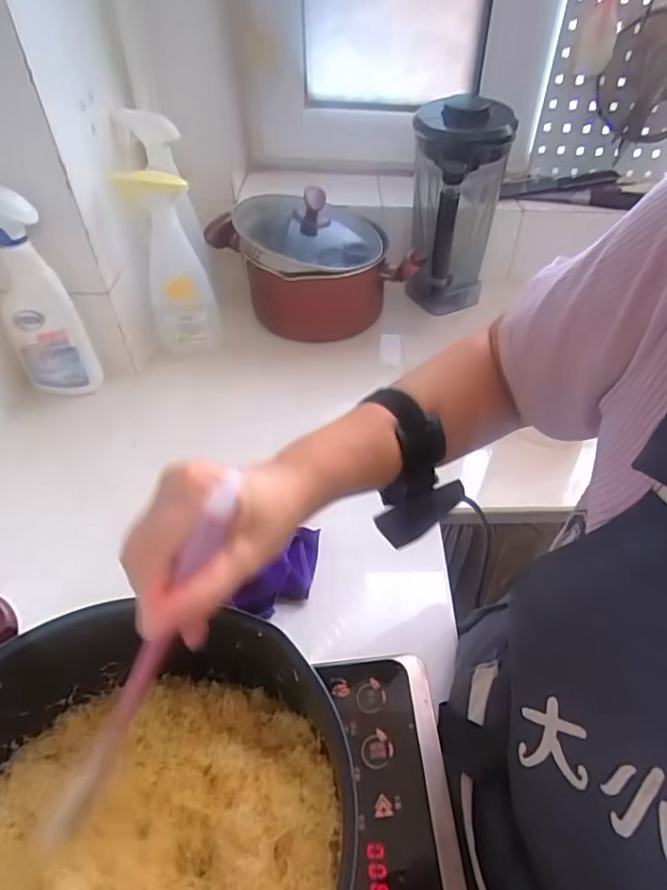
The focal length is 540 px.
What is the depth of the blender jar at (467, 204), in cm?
85.1
